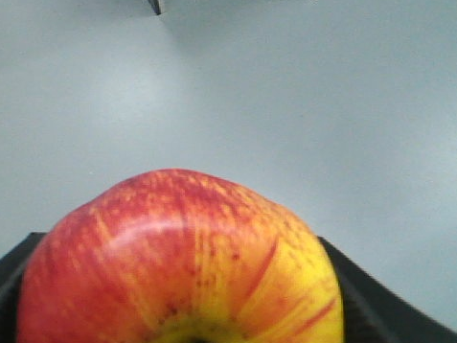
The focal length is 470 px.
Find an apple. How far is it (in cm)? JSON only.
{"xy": [180, 271], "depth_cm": 8.9}
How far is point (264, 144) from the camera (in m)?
1.30
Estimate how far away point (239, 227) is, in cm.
9.5
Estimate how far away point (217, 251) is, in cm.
9.1
